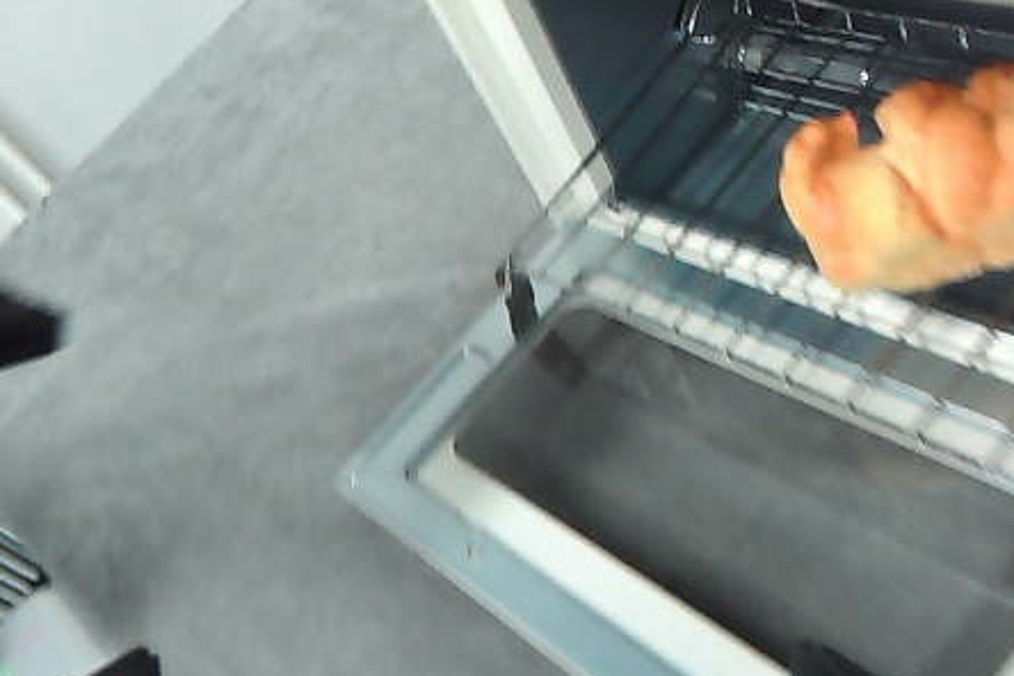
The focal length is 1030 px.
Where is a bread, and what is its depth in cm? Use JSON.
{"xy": [1012, 165], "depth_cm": 28.4}
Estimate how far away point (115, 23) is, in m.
1.401
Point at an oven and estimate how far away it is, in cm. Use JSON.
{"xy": [693, 457], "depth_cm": 41.9}
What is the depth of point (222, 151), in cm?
71.5
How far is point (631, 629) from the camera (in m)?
0.379
